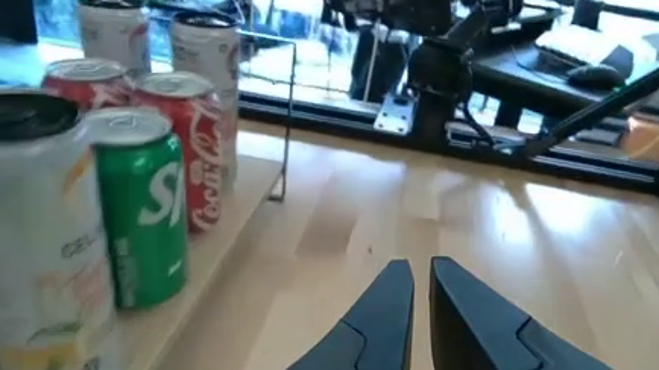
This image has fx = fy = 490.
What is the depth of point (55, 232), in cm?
21.2
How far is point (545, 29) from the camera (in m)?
1.29
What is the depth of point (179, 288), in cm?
33.9
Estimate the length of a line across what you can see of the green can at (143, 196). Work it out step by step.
True span ~ 12.6 cm
Endpoints: (128, 108), (161, 300)
Apparent span = sqrt((161 - 128)**2 + (300 - 108)**2) = 195 px
